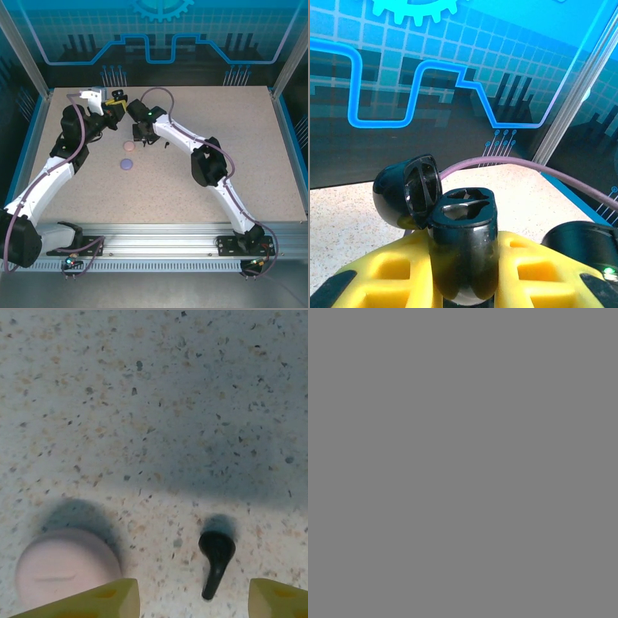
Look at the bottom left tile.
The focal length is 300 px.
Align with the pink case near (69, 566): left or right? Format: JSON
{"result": "left"}
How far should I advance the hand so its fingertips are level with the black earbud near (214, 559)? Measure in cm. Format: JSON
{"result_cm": 3.1}
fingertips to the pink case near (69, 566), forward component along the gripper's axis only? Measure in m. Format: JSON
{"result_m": 0.031}
